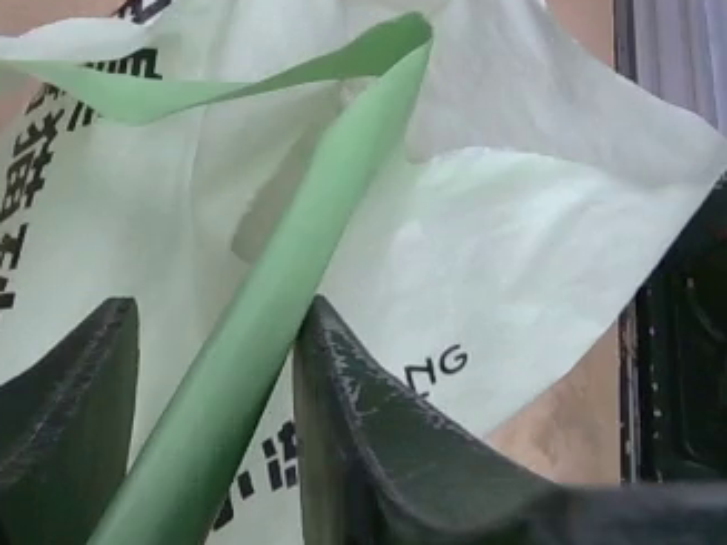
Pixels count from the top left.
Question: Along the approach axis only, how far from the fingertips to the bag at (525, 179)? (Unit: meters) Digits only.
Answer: 0.040

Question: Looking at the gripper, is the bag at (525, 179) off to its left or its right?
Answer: right

